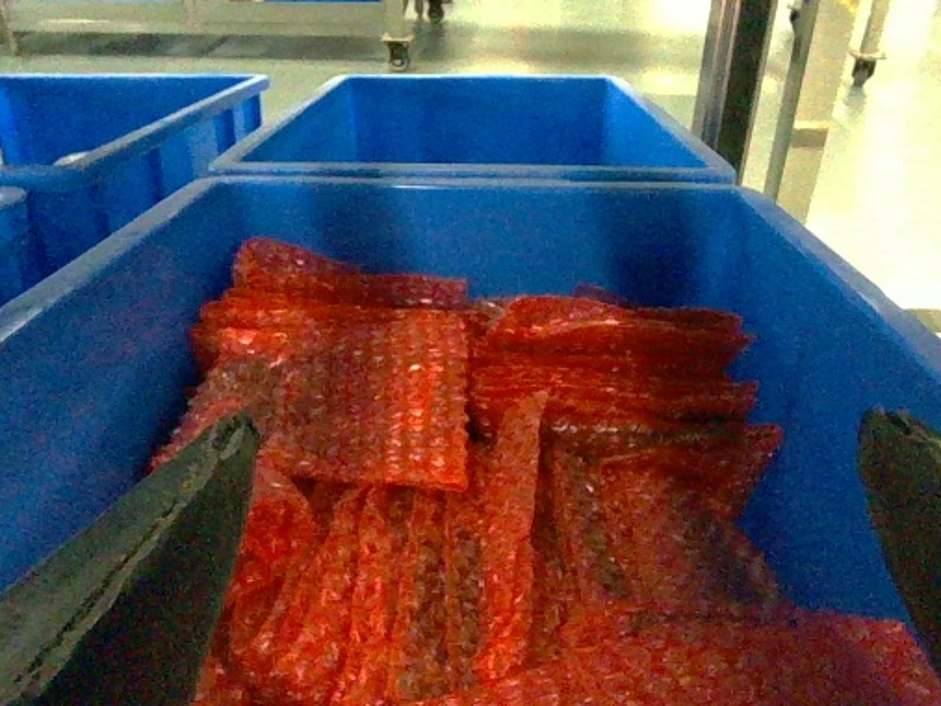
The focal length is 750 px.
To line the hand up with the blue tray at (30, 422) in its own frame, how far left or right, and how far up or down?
7.1 in to the left and 4.5 in down
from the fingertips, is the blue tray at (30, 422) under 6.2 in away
No
